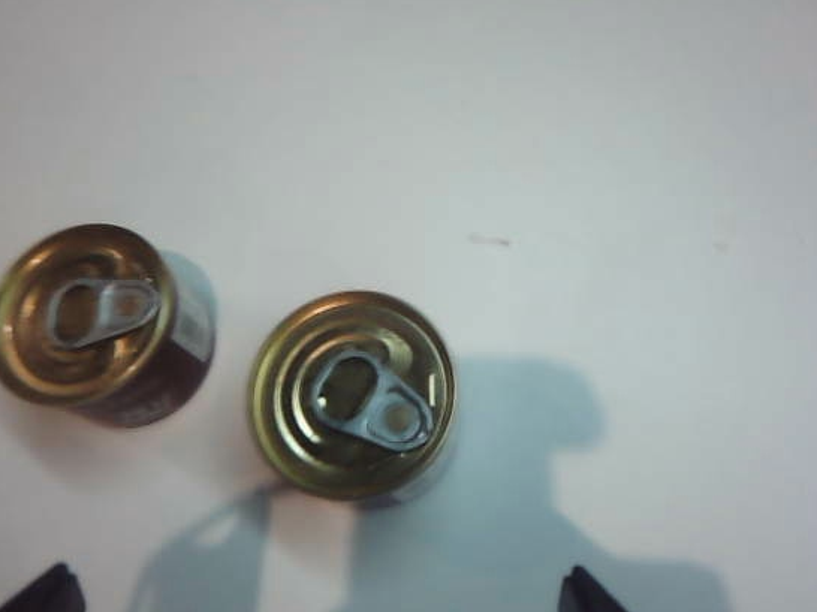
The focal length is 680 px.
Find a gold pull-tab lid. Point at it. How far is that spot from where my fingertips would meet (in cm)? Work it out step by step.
Where the fingertips would meet: pixel (322, 590), depth ≈ 9.6 cm
Gold pull-tab lid: pixel (93, 311), depth ≈ 19.5 cm
Ahead = object depth - fingertip depth = 19.5 - 9.6 = 9.9 cm
Right of the fingertips ≈ -7.5 cm
Down from the fingertips ≈ -4.1 cm
Total distance = sqrt(ahead^2 + right^2 + down^2) = sqrt(9.9^2 + (-7.5)^2 + (-4.1)^2) = 13.1 cm
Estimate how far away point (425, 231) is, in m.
0.23
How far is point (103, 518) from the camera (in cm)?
21.1
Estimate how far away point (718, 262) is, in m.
0.21
